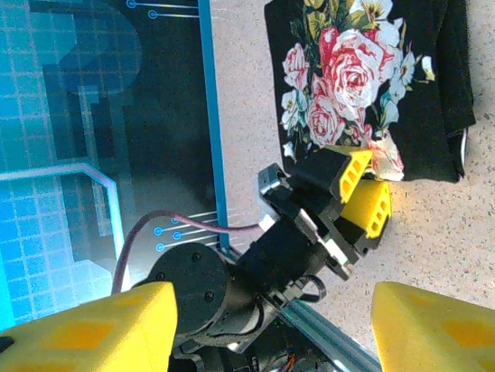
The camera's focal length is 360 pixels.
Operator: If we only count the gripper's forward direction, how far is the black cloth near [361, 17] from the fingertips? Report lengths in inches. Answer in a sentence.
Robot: The forward offset of the black cloth near [361, 17] from the gripper's fingertips along the gripper's axis is 9.7 in.
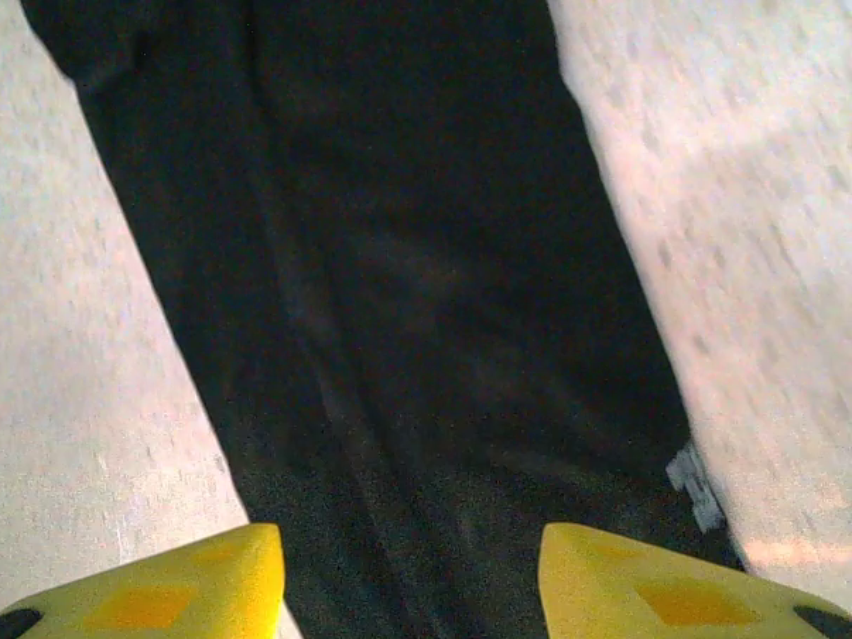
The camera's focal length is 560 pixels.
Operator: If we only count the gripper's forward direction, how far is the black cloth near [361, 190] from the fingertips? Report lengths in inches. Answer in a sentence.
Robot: The forward offset of the black cloth near [361, 190] from the gripper's fingertips along the gripper's axis is 6.2 in.
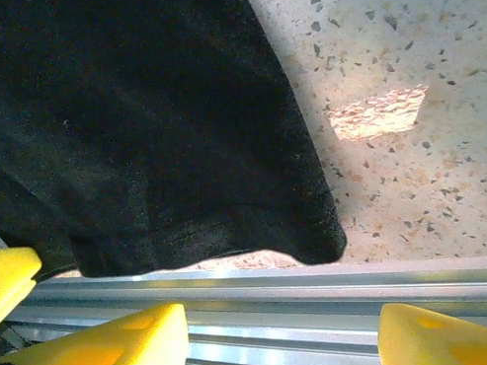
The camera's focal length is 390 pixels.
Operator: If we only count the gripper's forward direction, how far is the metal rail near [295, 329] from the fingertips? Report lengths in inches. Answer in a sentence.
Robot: The forward offset of the metal rail near [295, 329] from the gripper's fingertips along the gripper's axis is 2.9 in.
